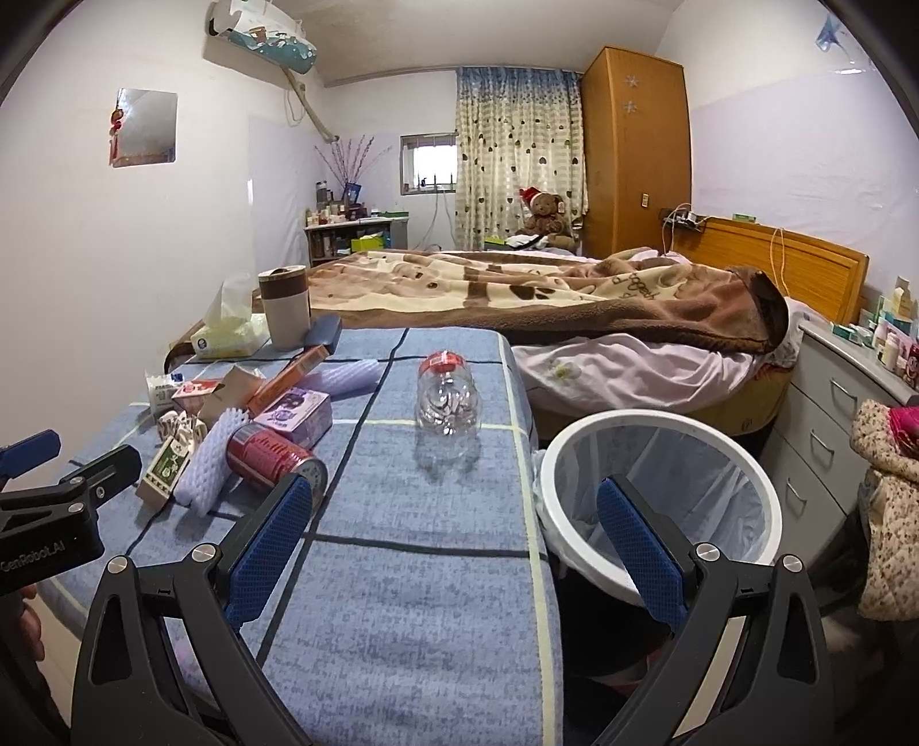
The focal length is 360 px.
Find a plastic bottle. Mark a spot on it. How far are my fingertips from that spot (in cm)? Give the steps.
Where the fingertips would meet: pixel (453, 478), depth ≈ 12.9 cm
Plastic bottle: pixel (448, 407), depth ≈ 30.1 cm
Ahead = object depth − fingertip depth = 30.1 − 12.9 = 17.2 cm
Right of the fingertips ≈ -0.3 cm
Down from the fingertips ≈ -1.4 cm
Total distance = √(ahead² + right² + down²) = √(17.2² + (-0.3)² + (-1.4)²) = 17.3 cm
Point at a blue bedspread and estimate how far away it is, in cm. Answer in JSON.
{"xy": [406, 625], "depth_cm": 16.6}
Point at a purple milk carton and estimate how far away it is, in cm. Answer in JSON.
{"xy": [301, 412], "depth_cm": 31.1}
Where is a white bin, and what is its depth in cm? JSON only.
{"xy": [690, 472], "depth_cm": 31.8}
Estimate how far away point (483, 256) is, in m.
1.696
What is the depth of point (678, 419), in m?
0.326
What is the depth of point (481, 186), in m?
2.404
